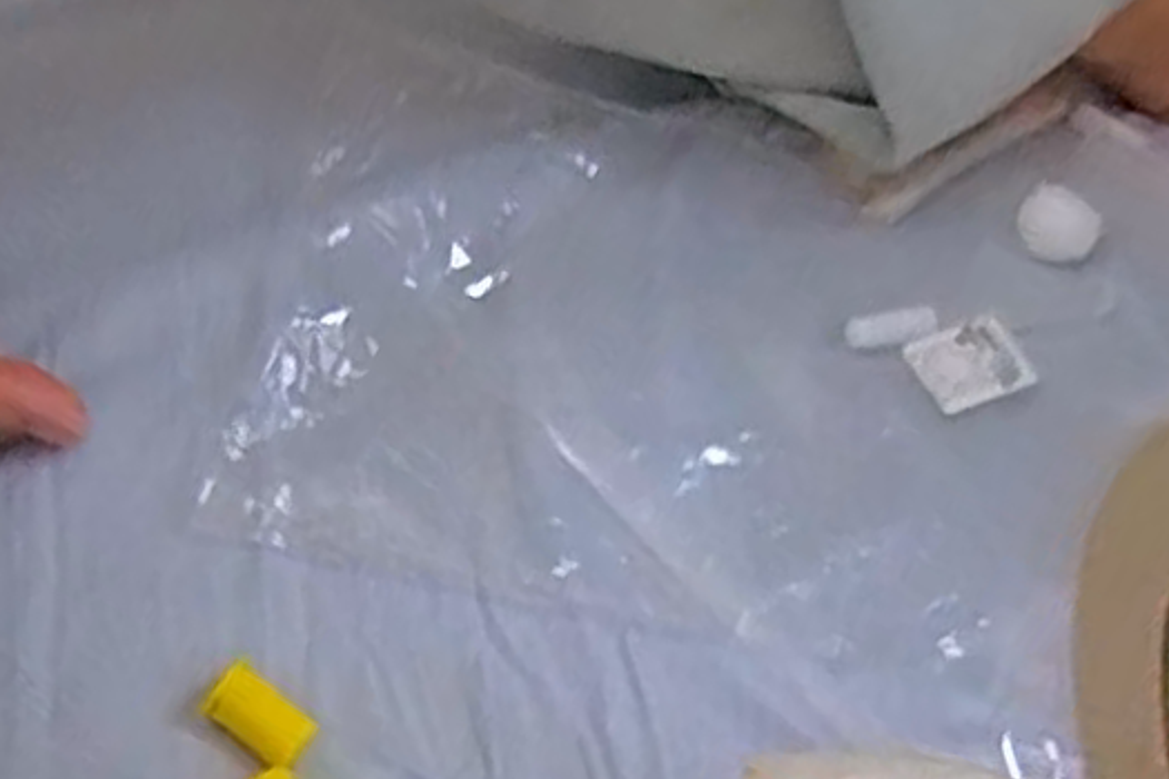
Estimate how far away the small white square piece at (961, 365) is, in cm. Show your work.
Edge pixels: (920, 384), (1020, 346)
Physical size ~ 3.7 cm
Apparent size = sqrt((1020 - 920)**2 + (384 - 346)**2) = 107 px
Focal length ~ 1430 px
Distance = focal length * physical size / apparent size = 1430 * 3.7 / 107 = 49.4 cm
